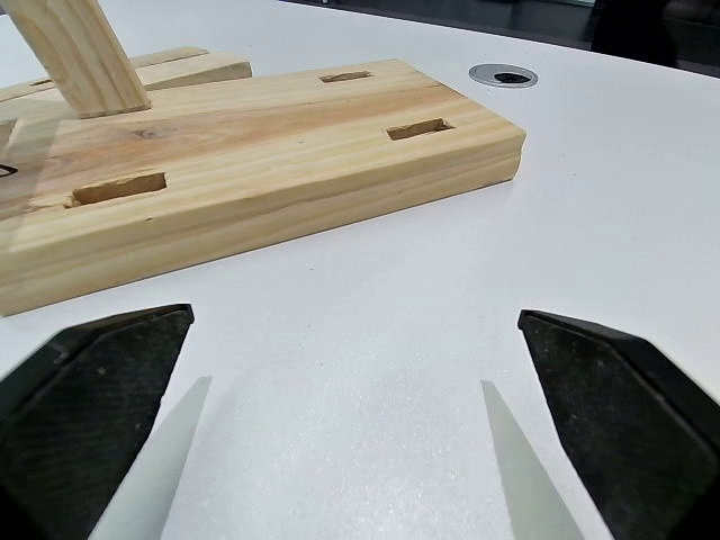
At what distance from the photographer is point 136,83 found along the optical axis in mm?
190

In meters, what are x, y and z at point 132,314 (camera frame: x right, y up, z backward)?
(-0.053, -0.006, -0.080)

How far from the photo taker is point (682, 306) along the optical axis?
13.9 cm

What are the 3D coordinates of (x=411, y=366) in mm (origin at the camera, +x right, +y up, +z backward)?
(19, -27, -121)

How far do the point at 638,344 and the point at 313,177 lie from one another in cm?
13.1

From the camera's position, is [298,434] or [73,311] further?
[73,311]

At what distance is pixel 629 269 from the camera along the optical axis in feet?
0.501

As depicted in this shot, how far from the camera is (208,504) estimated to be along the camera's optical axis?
9.3 centimetres

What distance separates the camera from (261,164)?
16.1 centimetres

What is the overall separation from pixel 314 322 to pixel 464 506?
7.6cm

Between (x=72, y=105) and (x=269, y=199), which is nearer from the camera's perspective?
(x=269, y=199)

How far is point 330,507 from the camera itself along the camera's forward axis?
0.094 m

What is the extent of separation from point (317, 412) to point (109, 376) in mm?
59

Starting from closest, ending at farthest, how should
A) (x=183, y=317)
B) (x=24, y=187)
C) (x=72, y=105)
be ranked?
(x=183, y=317) < (x=24, y=187) < (x=72, y=105)

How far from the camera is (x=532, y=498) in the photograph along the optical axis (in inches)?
3.73

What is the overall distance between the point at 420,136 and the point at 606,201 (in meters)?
0.107

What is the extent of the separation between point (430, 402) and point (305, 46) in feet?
1.272

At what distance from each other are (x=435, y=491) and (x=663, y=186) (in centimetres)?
21.7

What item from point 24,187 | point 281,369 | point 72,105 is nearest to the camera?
point 281,369

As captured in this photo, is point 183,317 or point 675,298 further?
point 675,298

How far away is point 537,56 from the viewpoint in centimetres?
34.5

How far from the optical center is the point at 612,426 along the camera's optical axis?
66mm

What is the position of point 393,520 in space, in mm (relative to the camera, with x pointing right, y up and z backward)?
(9, -62, -92)
